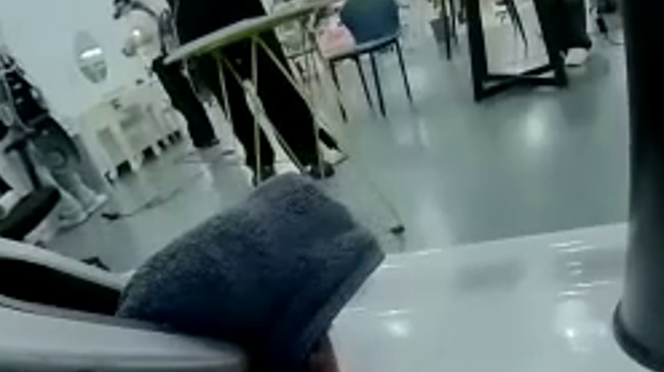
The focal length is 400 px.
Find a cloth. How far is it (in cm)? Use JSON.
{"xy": [255, 263], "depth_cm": 12.3}
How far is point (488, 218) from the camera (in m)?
1.112
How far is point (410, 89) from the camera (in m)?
2.543
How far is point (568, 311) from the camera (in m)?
0.141
